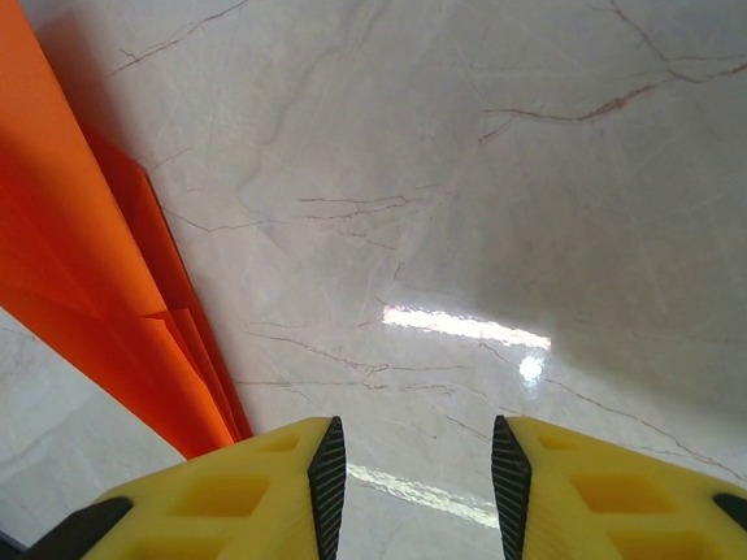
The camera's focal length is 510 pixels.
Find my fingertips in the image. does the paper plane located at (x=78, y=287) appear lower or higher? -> higher
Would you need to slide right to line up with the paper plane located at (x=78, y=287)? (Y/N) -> N
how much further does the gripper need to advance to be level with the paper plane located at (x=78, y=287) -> 2.8 in
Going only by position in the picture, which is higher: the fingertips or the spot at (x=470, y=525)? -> the fingertips
